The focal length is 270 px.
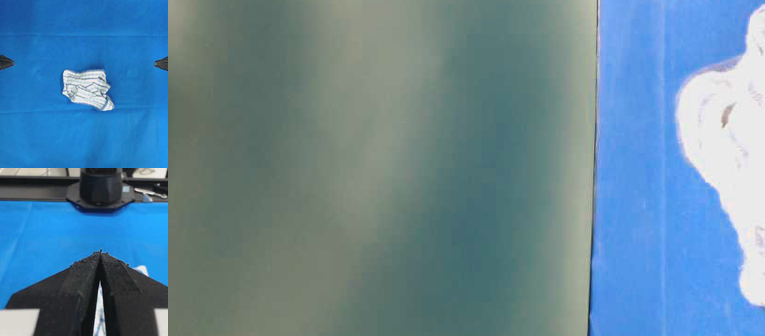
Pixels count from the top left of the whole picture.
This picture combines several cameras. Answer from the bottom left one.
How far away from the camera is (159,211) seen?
72.9 cm

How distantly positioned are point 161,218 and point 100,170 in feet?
0.678

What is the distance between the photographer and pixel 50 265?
56.4 centimetres

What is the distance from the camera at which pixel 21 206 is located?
74.5 cm

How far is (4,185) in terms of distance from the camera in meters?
0.896

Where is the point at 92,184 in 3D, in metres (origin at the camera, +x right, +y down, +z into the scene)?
(0.023, -0.181, 0.712)

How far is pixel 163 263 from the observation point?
142mm

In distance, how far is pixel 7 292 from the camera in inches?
4.35

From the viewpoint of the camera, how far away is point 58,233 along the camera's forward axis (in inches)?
25.74

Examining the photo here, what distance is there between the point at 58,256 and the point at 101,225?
152 millimetres

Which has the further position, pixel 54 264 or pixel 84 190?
pixel 84 190

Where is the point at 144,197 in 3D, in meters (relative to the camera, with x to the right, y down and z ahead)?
(0.181, -0.165, 0.801)

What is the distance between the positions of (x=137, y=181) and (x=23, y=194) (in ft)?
1.234

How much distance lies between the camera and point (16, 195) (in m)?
0.835

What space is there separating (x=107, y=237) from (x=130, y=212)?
13.6 cm
